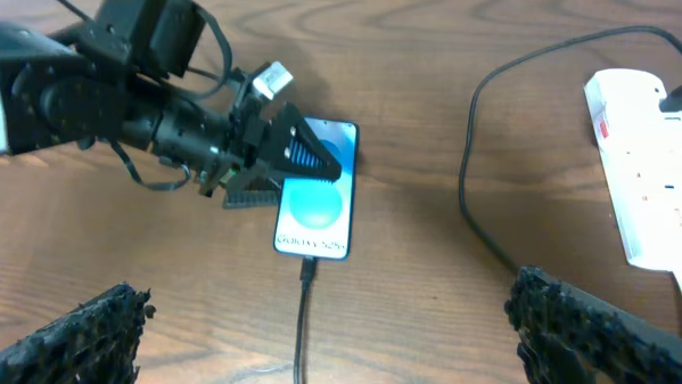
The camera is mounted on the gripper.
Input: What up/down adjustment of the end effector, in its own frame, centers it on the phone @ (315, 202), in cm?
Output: down 11.5
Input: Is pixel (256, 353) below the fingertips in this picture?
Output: yes
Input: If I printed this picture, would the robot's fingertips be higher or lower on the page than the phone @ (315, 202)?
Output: lower
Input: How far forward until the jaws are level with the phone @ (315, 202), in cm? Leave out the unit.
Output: 27.2
